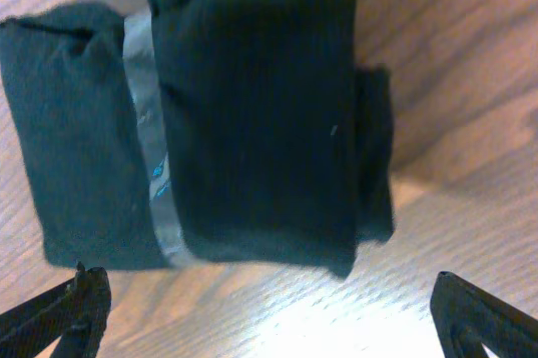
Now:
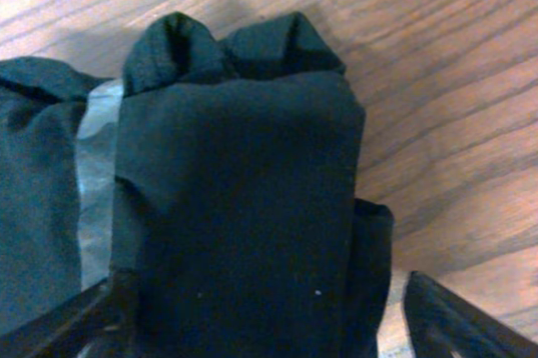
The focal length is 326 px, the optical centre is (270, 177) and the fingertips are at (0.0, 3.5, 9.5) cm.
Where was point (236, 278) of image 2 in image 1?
[270, 141]
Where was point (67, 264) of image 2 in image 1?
[137, 156]
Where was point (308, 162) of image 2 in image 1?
[314, 39]
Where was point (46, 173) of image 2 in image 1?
[105, 90]
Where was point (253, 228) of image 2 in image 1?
[276, 100]
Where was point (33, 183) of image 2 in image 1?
[97, 99]
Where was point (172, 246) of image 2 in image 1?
[216, 128]
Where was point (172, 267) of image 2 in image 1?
[217, 143]
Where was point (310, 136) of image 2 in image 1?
[311, 18]
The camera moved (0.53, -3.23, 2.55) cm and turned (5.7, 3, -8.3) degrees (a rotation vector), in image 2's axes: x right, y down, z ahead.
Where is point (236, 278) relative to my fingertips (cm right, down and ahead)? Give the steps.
Match in image 1: (270, 141)
Lens distortion: small
With the camera's turn undone = (270, 141) rotated by (-5.7, -3, 8.3) degrees = (256, 173)
Shift in y = 173 − 278 = -105 px
Pixels from centre = 173 − 177 = -4 px
Depth = (focal length × move down − pixels from centre × move ahead) / shift = (326 × (-3.23) − (-4) × 2.55) / (-105) = (-1052.98 − (-10.2)) / (-105) = -1042.78 / (-105) = 9.9 cm
Right of the camera = (x − centre x) × depth / focal length = (236 − 270) × 9.9 / 326 = -1.0 cm
Down from the camera = (y − centre y) × depth / focal length = (278 − 177) × 9.9 / 326 = 3.1 cm
Offset = (right, down, depth) − fingertips = (-1.0, 3.1, 9.9) − (0.0, 3.5, 9.5) = (-1.0, -0.4, 0.4) cm
Would the fingertips close on that exact spot? maybe
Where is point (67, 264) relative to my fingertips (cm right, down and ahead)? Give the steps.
Match in image 1: (137, 156)
Lens distortion: small
With the camera's turn undone = (137, 156) rotated by (-5.7, -3, 8.3) degrees = (120, 168)
Shift in y = 168 − 264 = -96 px
Pixels from centre = 168 − 177 = -9 px
Depth = (focal length × move down − pixels from centre × move ahead) / shift = (326 × (-3.23) − (-9) × 2.55) / (-96) = (-1052.98 − (-22.95)) / (-96) = -1030.03 / (-96) = 10.7 cm
Right of the camera = (x − centre x) × depth / focal length = (67 − 270) × 10.7 / 326 = -6.7 cm
Down from the camera = (y − centre y) × depth / focal length = (264 − 177) × 10.7 / 326 = 2.9 cm
Offset = (right, down, depth) − fingertips = (-6.7, 2.9, 10.7) − (0.0, 3.5, 9.5) = (-6.7, -0.6, 1.2) cm
Would the fingertips close on that exact spot? no
